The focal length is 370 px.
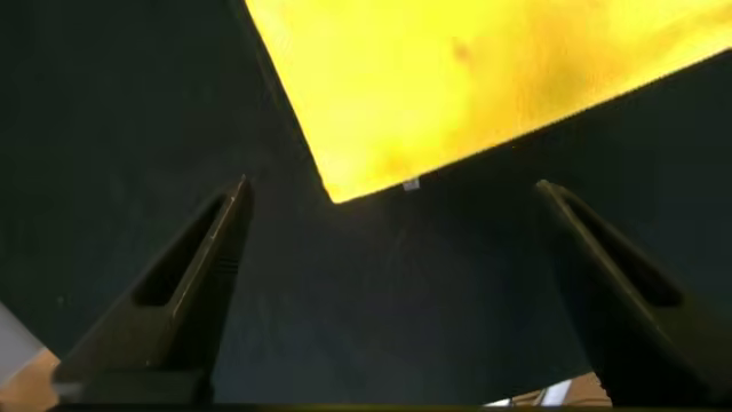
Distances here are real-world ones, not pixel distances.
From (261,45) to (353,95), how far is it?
63 mm

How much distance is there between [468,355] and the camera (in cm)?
30.4

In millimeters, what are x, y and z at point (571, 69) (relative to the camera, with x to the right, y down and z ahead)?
(122, -78, 210)

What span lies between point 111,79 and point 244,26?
0.315ft

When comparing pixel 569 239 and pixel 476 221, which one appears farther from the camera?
pixel 476 221

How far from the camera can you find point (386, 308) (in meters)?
0.292

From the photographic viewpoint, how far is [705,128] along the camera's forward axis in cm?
22.3

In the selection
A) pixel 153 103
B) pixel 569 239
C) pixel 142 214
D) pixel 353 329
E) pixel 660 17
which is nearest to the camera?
pixel 569 239

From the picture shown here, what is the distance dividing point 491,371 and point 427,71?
24.7 centimetres

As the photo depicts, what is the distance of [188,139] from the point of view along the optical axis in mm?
247

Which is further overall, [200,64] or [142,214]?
[142,214]

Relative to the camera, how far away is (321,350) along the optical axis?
1.030 ft

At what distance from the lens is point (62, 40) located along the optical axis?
22.8cm

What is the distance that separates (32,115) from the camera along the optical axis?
0.248 metres

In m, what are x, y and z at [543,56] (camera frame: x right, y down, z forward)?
(0.105, -0.084, 0.208)

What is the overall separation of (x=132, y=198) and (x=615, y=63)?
12.81 inches

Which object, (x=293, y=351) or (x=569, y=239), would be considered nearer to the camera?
(x=569, y=239)

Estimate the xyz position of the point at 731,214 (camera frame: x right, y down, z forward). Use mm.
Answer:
(247, 7, 243)

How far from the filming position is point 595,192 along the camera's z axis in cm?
24.4

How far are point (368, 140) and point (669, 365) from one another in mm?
189

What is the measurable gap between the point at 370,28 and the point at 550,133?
0.128 meters

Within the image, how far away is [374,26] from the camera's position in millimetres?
208

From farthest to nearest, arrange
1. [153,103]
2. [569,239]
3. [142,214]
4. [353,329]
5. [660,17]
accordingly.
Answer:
[353,329] > [142,214] > [153,103] > [660,17] > [569,239]
